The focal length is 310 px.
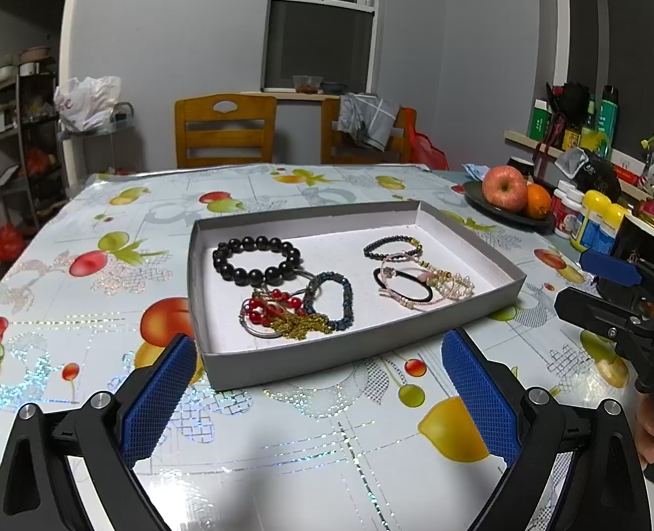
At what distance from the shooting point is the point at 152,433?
7.0 cm

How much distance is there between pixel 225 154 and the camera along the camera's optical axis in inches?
45.78

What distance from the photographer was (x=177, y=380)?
9.1 centimetres

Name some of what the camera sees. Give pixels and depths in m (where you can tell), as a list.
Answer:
- big black bead bracelet (256, 261)
- dark blue bracelet (330, 301)
- thin dark bead bracelet (393, 247)
- pearl clip (455, 286): 0.297 m
- black hair tie (403, 292)
- shallow grey tray (301, 358): 0.182 m

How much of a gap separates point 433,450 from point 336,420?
6.3cm

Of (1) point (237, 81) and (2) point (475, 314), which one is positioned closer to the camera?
(2) point (475, 314)

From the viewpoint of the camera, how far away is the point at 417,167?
70.7cm

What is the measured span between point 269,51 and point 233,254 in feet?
4.11

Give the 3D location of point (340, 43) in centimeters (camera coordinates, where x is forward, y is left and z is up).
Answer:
(117.4, -7.2, 104.6)

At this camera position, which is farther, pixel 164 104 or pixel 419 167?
pixel 164 104

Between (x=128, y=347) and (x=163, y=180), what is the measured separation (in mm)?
420

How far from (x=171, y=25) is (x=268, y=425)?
1407 millimetres

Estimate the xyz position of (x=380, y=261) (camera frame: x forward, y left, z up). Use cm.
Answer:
(32.9, -5.8, 0.5)

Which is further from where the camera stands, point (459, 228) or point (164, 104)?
point (164, 104)

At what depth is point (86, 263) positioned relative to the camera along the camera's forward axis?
270mm

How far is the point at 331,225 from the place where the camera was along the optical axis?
36.6 cm

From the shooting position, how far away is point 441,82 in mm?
1284

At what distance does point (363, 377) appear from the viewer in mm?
201
